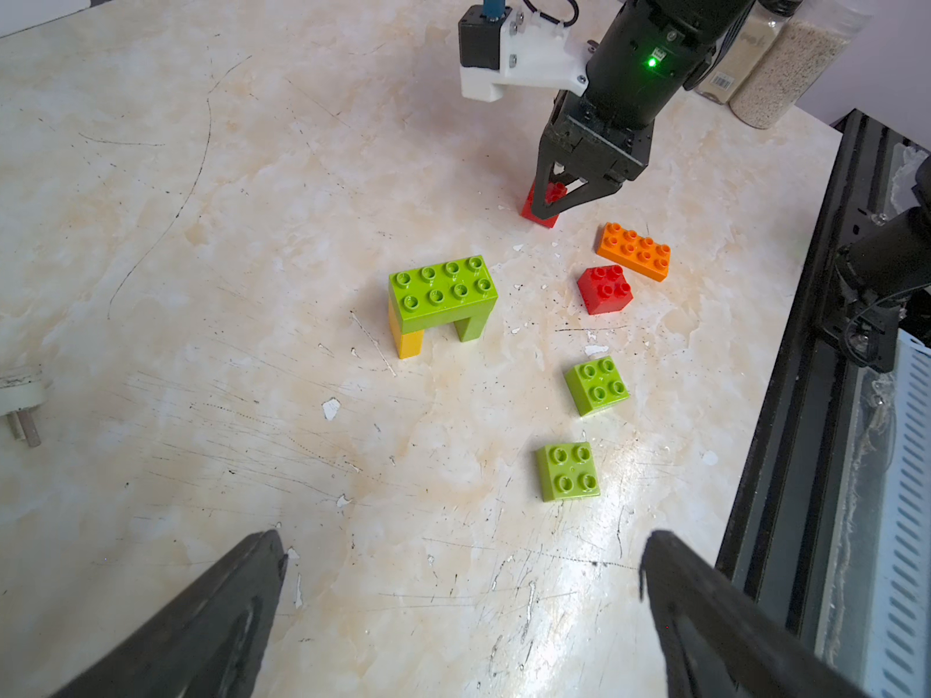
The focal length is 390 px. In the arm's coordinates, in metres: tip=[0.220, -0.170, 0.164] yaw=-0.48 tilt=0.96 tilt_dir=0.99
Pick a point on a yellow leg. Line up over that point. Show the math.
Yellow leg: at (410, 342)
Going straight down, the gripper lands at: (419, 554)
Offset right in the picture ≈ -0.012 m
Offset up in the picture ≈ 0.119 m
Picture right, in the arm's axes = (cos(yaw), sin(yaw)) = (cos(-0.48), sin(-0.48)) = (0.887, -0.462)
Picture up, in the arm's axes = (-sin(yaw), cos(yaw)) = (0.462, 0.887)
Move = offset right × picture right + offset up × picture up = -0.012 × (0.887, -0.462) + 0.119 × (0.462, 0.887) = (0.044, 0.111) m
Target = tip + move = (0.220, -0.170) + (0.044, 0.111) = (0.264, -0.059) m
Distance to move = √(0.044² + 0.111²) = 0.119 m
Lined up before the move (within 0.02 m)? 0.119 ≥ 0.02, so no
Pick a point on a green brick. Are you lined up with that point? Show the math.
Green brick: at (565, 461)
Going straight down, the gripper lands at: (419, 554)
Offset right in the picture ≈ 0.089 m
Offset up in the picture ≈ 0.048 m
Picture right, in the arm's axes = (cos(yaw), sin(yaw)) = (cos(-0.48), sin(-0.48)) = (0.887, -0.462)
Picture up, in the arm's axes = (-sin(yaw), cos(yaw)) = (0.462, 0.887)
Move = offset right × picture right + offset up × picture up = 0.089 × (0.887, -0.462) + 0.048 × (0.462, 0.887) = (0.101, 0.001) m
Target = tip + move = (0.220, -0.170) + (0.101, 0.001) = (0.321, -0.169) m
Distance to move = √(0.101² + 0.001²) = 0.101 m
Lined up (within 0.02 m)? 0.101 ≥ 0.02, so no
